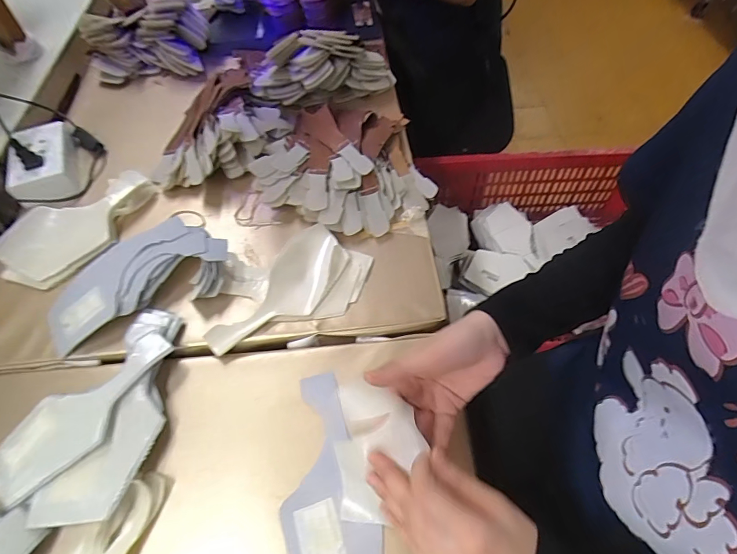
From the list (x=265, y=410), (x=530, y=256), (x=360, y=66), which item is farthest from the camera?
(x=530, y=256)

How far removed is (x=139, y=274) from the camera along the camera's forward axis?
17.77 inches

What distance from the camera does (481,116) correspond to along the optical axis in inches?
36.06

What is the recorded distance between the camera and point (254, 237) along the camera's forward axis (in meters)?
0.519

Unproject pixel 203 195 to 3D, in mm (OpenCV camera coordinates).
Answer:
(-218, -108, 556)

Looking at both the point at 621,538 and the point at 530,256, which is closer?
the point at 621,538

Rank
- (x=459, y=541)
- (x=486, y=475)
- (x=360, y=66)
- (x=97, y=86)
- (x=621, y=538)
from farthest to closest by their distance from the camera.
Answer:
(x=97, y=86) → (x=360, y=66) → (x=486, y=475) → (x=621, y=538) → (x=459, y=541)

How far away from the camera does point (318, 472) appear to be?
1.234 ft

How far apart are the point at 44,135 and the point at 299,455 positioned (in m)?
0.561

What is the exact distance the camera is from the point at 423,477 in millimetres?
289

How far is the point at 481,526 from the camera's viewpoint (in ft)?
0.859

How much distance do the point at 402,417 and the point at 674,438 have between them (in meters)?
0.189

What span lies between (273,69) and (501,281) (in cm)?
54.1

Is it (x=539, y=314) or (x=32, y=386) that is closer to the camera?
(x=539, y=314)

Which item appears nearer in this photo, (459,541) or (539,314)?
(459,541)

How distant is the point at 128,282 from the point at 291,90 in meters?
0.360

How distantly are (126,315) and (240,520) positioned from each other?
241mm

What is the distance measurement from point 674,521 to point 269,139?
0.591 m

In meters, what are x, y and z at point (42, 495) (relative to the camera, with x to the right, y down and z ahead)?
(-0.274, 0.183, 0.351)

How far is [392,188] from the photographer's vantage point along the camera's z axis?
53.6 centimetres

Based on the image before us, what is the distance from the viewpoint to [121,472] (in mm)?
361

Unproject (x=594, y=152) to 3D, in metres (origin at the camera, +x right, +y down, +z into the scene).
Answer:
(0.439, -0.242, 0.811)

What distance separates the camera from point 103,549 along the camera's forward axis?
34.5cm
